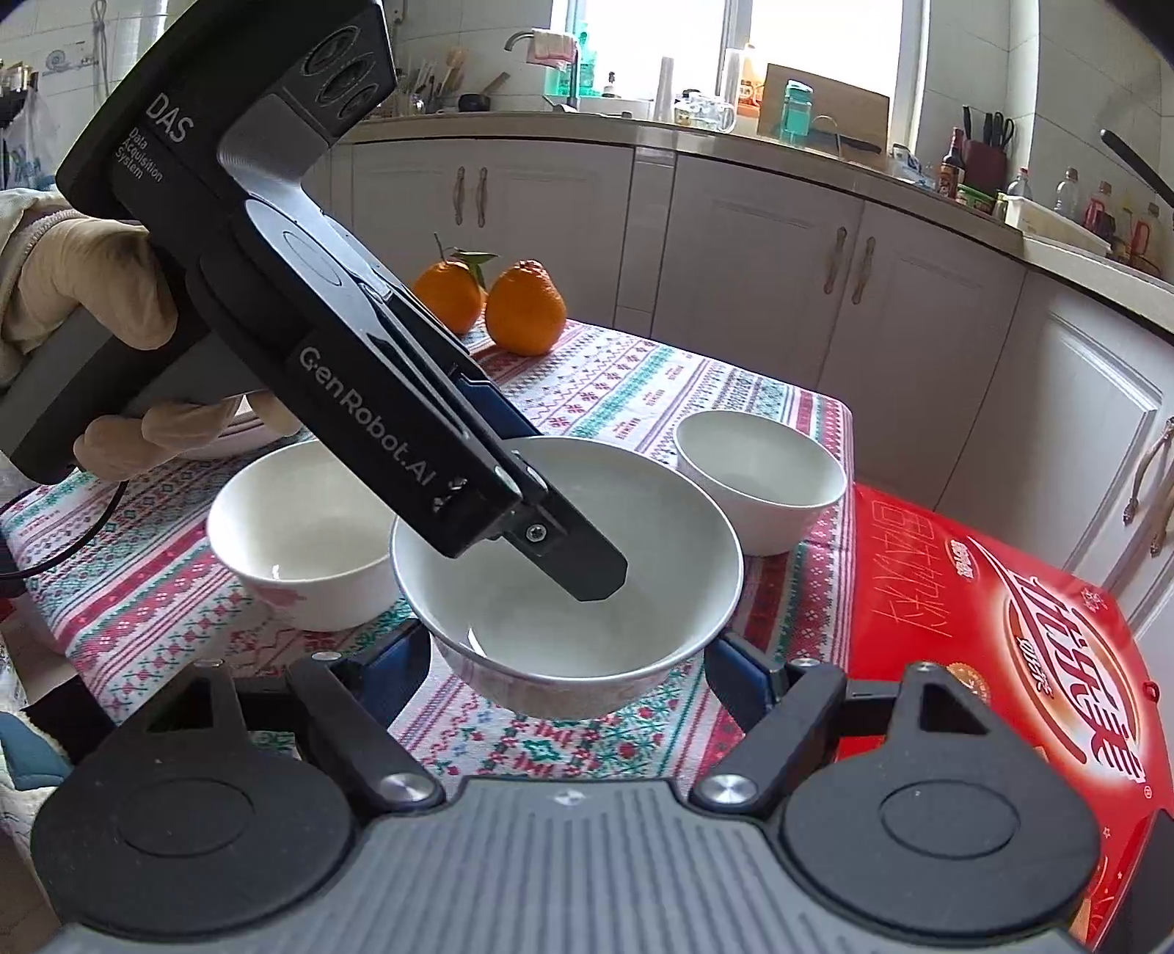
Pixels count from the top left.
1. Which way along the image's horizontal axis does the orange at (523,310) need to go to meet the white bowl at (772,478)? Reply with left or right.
Right
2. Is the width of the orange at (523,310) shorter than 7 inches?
Yes
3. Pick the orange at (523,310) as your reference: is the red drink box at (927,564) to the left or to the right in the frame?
Right
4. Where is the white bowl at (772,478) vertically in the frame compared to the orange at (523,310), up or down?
Down
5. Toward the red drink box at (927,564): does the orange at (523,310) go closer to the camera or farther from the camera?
Closer
